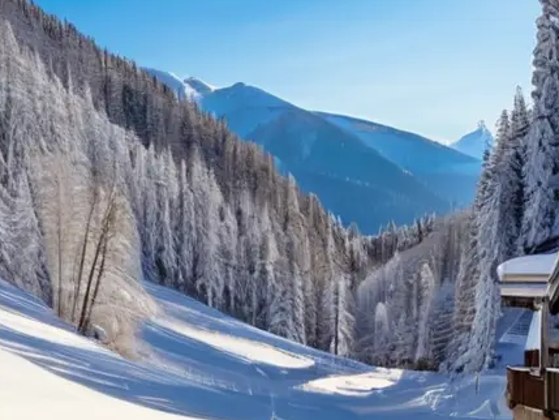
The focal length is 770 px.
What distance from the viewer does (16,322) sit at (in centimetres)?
2519

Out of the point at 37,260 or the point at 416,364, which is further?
the point at 416,364

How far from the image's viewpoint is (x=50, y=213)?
31432 millimetres

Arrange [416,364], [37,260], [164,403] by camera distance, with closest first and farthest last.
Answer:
[164,403] < [37,260] < [416,364]

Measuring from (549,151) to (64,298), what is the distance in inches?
816

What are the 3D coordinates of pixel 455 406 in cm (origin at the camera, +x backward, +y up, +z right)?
(-3143, -776, 689)

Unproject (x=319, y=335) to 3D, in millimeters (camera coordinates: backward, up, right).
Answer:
(-76947, -12386, 3898)

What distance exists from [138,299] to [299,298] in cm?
3753

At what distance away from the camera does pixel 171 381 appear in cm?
2567

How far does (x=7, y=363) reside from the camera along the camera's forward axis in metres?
18.3

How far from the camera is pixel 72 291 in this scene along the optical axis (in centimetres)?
3275

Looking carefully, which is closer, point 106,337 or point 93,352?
point 93,352

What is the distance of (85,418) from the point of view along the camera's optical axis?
647 inches

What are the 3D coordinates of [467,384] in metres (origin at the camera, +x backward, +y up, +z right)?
(-33.71, -7.37, 7.87)

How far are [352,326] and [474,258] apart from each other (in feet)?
114

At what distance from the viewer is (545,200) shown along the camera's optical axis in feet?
99.8

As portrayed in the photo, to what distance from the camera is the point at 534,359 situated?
1788 cm

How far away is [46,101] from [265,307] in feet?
93.8

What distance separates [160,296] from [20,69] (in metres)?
26.0

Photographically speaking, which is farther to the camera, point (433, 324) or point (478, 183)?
point (433, 324)

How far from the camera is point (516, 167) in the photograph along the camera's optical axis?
35.1m

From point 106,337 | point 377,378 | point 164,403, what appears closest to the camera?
point 164,403

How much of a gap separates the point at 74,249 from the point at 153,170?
140 feet
